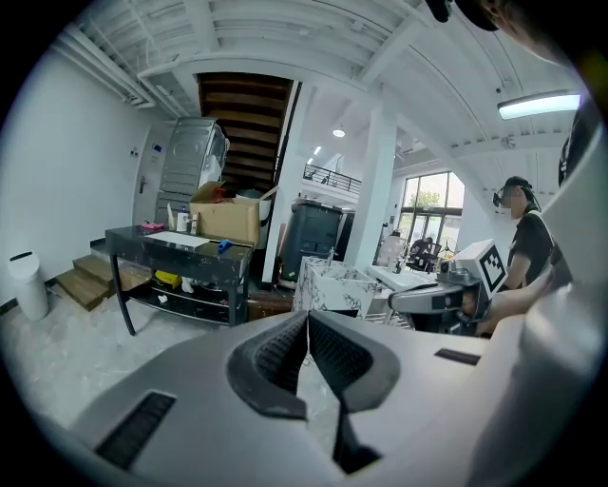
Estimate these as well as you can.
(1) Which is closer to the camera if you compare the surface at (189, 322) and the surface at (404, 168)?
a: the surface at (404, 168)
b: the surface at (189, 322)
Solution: b
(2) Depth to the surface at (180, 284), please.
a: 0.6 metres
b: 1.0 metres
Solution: b
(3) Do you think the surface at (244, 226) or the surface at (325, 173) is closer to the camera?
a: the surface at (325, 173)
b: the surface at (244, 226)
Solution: b
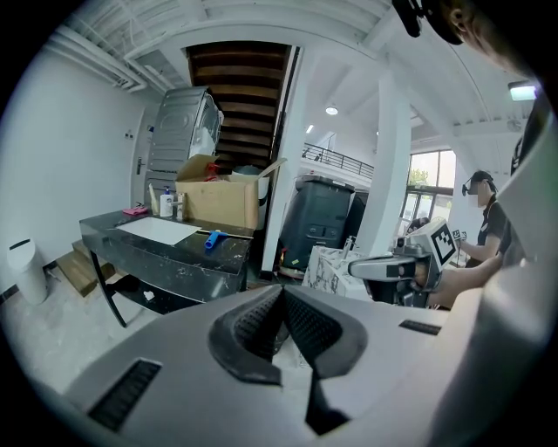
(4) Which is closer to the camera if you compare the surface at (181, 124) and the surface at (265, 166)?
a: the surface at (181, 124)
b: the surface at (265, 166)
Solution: a
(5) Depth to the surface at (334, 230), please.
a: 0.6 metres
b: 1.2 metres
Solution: b
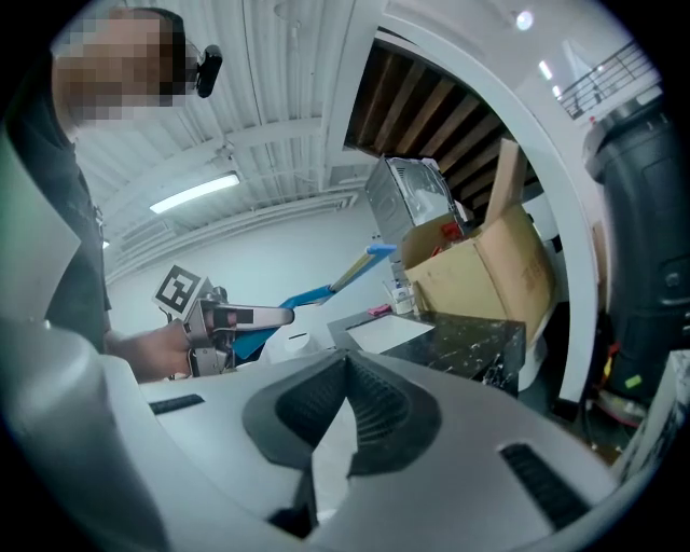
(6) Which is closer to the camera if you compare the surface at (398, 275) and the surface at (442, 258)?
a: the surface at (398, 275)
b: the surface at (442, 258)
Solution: b
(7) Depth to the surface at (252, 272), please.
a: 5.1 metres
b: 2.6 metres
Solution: b
